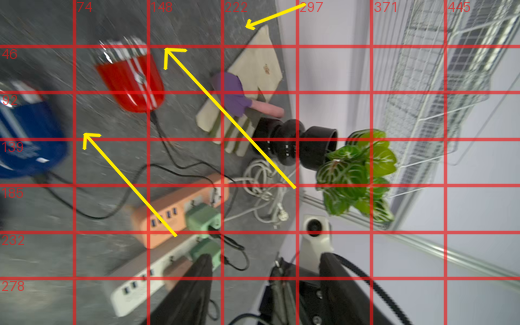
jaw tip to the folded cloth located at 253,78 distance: 0.355 metres
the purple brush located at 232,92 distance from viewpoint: 0.343 metres
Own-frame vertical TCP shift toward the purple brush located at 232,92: up
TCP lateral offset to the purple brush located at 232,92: left: 0.056 metres
